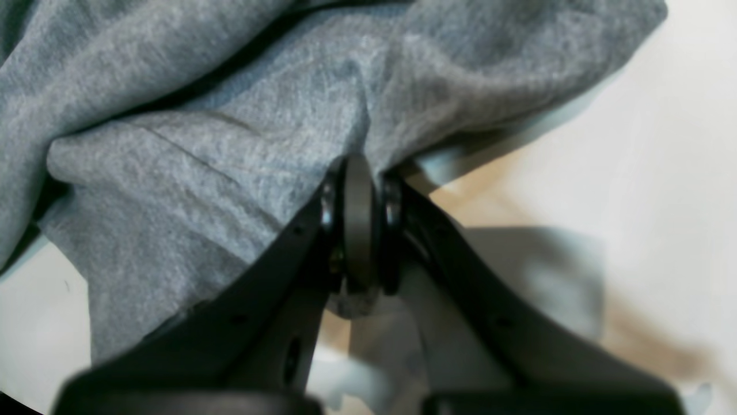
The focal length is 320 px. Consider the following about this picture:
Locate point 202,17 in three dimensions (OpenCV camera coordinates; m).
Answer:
(-0.060, -0.069, 0.113)

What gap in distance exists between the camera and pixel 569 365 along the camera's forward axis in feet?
0.16

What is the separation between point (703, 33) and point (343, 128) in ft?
0.35

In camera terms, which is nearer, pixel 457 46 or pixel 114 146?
pixel 457 46

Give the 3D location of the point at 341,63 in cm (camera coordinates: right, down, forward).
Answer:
(-1.0, -4.9, 10.7)

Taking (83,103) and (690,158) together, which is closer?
(690,158)

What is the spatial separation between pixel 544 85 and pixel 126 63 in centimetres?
15.0

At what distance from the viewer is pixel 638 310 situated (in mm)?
97

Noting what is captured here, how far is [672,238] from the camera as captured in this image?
91 mm

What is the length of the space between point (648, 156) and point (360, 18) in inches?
3.96

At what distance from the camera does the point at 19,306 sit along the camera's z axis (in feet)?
0.68

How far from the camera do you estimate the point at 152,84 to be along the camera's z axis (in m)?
0.13

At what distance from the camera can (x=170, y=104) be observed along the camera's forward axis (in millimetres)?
138

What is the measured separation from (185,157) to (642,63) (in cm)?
15.7

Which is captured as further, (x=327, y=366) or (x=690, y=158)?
(x=327, y=366)

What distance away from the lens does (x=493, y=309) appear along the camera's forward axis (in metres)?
0.06

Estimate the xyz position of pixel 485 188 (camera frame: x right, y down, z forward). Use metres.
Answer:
(0.040, -0.007, 0.108)

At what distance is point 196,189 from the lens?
0.13 meters

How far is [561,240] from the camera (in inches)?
4.04

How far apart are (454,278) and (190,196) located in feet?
0.36

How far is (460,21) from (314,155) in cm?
6.1
